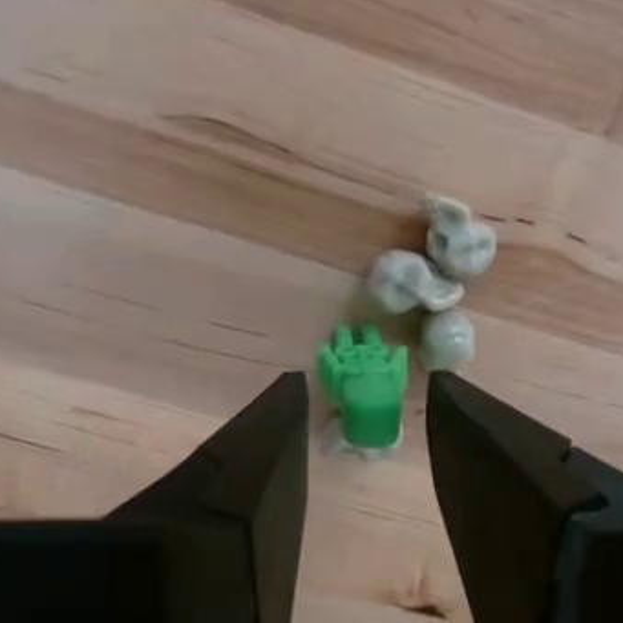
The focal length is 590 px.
The width of the green trinket is 0.02 meters.
From where the picture was taken, the green trinket is about 0.11 meters away.
